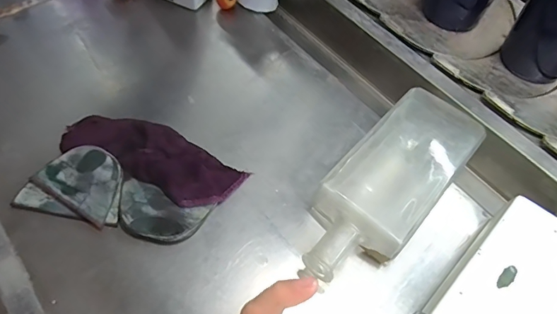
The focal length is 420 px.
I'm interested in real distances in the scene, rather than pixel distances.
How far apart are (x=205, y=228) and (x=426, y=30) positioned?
36.1 cm

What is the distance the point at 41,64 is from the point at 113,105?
0.102 m

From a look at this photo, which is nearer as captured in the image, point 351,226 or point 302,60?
point 351,226

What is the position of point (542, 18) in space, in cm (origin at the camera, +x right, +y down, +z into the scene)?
(28.0, -14.7, 44.0)

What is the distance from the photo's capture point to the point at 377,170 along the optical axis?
15.10 inches

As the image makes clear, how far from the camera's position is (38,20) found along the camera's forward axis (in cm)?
51.9

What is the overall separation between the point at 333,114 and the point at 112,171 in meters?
0.244

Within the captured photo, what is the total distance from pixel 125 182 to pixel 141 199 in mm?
24

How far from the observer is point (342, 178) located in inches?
14.84

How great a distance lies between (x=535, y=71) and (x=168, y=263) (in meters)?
0.455

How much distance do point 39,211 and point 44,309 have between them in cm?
9.3

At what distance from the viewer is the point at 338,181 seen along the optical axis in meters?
0.374

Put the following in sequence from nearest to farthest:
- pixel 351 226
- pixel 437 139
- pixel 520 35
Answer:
1. pixel 351 226
2. pixel 437 139
3. pixel 520 35

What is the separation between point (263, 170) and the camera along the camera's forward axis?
42.8 cm

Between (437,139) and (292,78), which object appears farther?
(292,78)

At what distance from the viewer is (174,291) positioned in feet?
1.151

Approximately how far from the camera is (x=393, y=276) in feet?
1.227

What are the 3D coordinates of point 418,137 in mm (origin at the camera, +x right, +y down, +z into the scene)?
(137, -19, 406)

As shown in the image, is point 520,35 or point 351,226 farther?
point 520,35

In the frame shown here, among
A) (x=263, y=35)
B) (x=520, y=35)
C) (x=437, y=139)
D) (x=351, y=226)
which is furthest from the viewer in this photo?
(x=263, y=35)

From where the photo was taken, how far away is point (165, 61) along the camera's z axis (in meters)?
0.513

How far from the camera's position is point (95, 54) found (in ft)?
1.649

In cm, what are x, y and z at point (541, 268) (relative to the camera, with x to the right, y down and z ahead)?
(21.6, 9.1, 34.0)
